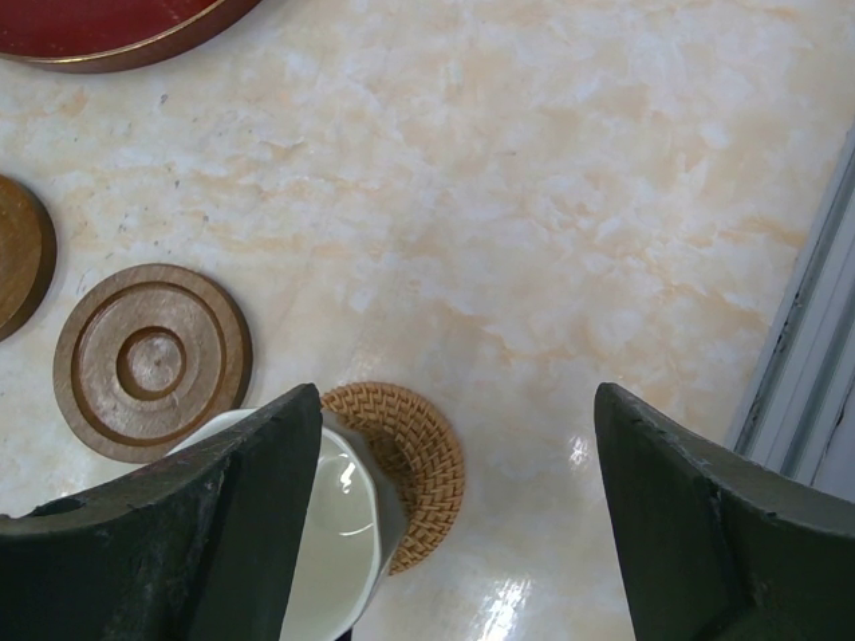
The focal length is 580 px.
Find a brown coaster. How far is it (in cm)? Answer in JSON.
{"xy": [402, 425], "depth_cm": 30.6}
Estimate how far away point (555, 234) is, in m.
0.32
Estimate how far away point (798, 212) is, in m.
0.31
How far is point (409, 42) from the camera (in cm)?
34.4
